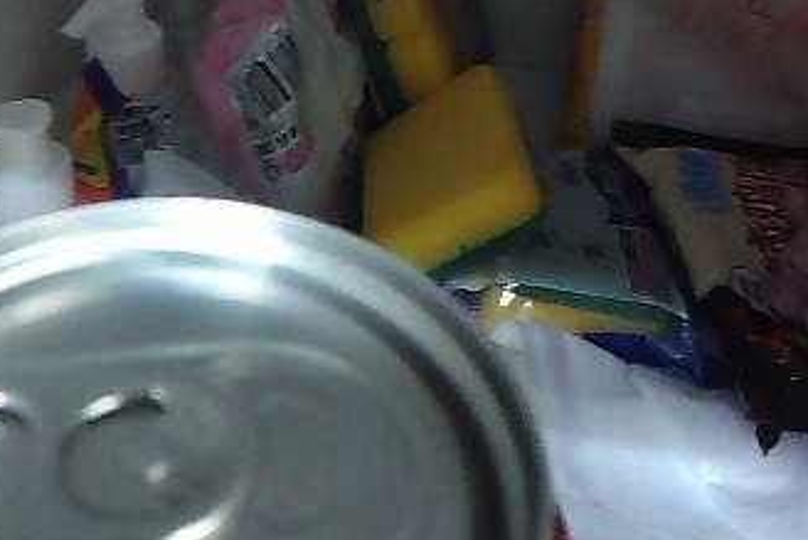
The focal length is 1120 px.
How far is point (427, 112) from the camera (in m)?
0.51
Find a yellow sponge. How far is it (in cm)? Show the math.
Location: (447, 168)
Opposite edges: (365, 211), (521, 133)
Apparent size = √((521 − 365)² + (211 − 133)²) = 174 px
Real size ≈ 7.2 cm
Depth = focal length × real size / apparent size = 1120 × 7.2 / 174 = 46.3 cm
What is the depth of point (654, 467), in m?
0.40
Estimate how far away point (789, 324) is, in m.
0.42
